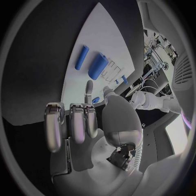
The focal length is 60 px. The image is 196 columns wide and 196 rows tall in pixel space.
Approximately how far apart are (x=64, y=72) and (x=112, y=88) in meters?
0.31

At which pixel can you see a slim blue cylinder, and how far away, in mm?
(81, 57), 103 mm

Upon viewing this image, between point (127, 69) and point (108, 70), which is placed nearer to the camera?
point (108, 70)

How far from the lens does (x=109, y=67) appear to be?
0.17 meters

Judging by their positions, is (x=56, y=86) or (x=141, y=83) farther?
(x=141, y=83)

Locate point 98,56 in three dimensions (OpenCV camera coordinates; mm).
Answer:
(4, -80, 120)

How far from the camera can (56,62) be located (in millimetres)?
93

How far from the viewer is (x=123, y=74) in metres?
0.28

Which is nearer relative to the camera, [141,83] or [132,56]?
[132,56]

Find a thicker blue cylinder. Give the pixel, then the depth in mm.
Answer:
[97, 66], 130 mm

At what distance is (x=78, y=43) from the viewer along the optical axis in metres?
0.09

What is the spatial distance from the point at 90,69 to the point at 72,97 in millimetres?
131

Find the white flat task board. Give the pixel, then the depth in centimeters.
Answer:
[96,53], 12.7 centimeters

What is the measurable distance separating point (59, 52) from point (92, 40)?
73 mm

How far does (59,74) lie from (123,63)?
0.25 m

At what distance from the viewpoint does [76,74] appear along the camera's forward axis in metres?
0.15

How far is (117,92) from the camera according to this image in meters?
0.55

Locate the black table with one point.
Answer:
[45, 57]

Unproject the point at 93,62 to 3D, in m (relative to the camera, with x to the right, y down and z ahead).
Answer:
(-0.009, -0.081, 0.144)

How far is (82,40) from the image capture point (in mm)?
86

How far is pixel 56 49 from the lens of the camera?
2.96 inches
